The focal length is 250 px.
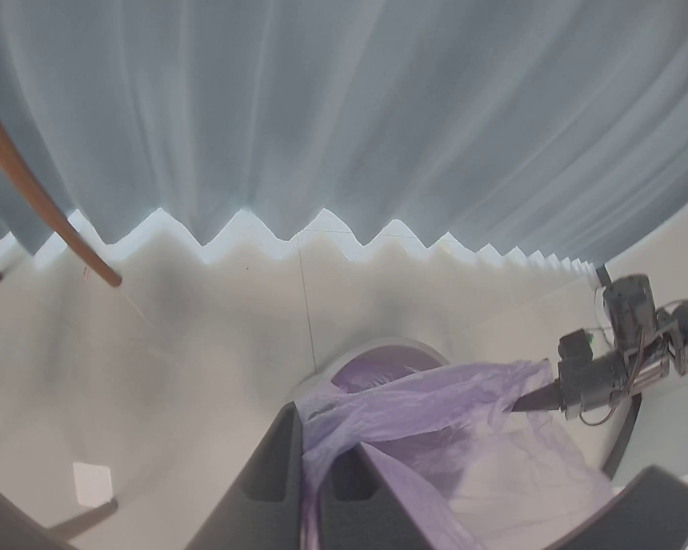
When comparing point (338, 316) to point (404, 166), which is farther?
point (338, 316)

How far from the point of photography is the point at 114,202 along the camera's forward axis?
322mm

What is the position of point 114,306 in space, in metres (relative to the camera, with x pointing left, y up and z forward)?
(0.440, -0.064, 0.357)

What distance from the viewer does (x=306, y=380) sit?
45.3cm

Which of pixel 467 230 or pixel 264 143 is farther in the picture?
pixel 467 230

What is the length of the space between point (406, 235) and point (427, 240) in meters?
0.069

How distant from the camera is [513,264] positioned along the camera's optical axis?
37.26 inches

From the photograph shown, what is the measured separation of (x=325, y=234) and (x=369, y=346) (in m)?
0.410

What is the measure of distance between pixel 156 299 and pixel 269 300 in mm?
232

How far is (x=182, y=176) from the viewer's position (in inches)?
12.20

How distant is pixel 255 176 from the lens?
1.464 ft

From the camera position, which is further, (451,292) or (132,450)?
(451,292)

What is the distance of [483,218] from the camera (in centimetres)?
69.7

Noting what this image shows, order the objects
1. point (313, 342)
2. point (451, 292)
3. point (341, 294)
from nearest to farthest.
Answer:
point (313, 342), point (341, 294), point (451, 292)

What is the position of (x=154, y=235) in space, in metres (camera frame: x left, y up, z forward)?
(0.417, 0.089, 0.451)

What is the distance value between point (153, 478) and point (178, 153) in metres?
0.525

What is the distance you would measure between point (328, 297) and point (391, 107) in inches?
15.67

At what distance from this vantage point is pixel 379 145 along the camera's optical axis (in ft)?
1.454

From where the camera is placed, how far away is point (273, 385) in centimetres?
42.6

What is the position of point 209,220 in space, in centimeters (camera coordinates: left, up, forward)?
(25.2, 10.5, 42.2)

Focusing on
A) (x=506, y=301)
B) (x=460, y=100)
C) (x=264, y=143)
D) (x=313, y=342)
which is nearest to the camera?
(x=460, y=100)

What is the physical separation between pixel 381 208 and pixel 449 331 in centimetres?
37.8

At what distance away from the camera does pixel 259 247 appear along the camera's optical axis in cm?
54.4
